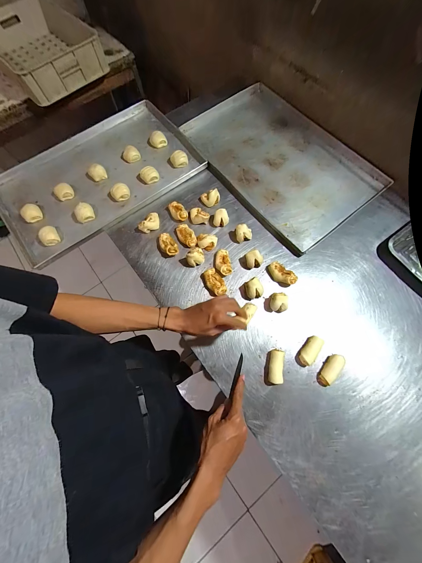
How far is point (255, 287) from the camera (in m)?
0.61
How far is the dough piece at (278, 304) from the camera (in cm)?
61.5
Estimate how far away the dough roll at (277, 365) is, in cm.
56.5
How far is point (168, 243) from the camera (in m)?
0.68
